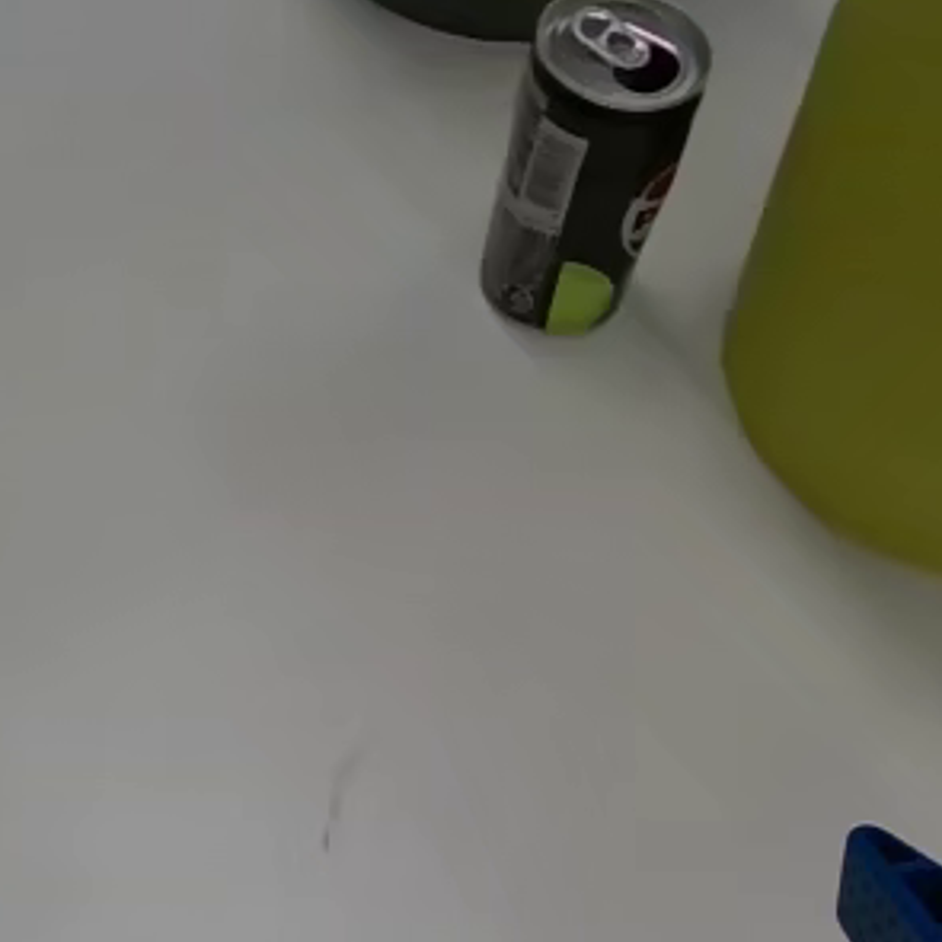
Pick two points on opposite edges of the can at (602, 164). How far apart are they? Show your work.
Actual size ~ 5.0 cm
Edges: (512, 134), (669, 187)
Size in pixels = sqrt((669 - 512)**2 + (187 - 134)**2) = 166 px
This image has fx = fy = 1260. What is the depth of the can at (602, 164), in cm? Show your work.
Depth = focal length * actual size / size in pixels = 1260 * 5.0 / 166 = 38.0 cm
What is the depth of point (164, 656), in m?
0.353
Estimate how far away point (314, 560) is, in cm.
37.8
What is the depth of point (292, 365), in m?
0.416
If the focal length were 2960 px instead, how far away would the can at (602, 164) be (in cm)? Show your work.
Depth = focal length * actual size / size in pixels = 2960 * 5.0 / 166 = 89.2 cm
